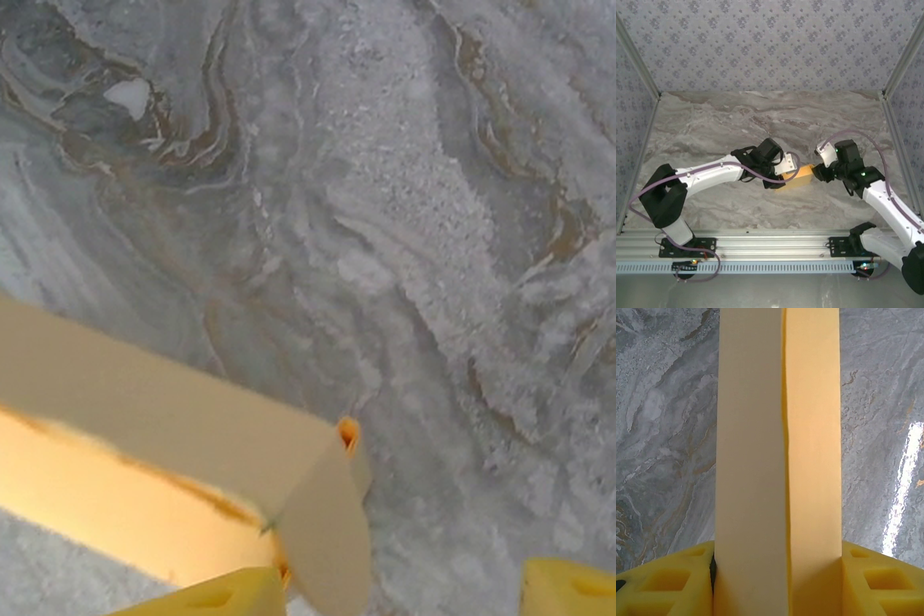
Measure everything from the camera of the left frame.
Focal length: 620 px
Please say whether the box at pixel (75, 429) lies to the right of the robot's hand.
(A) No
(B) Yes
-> (A) No
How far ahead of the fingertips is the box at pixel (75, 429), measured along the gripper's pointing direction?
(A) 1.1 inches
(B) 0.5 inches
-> (A) 1.1 inches
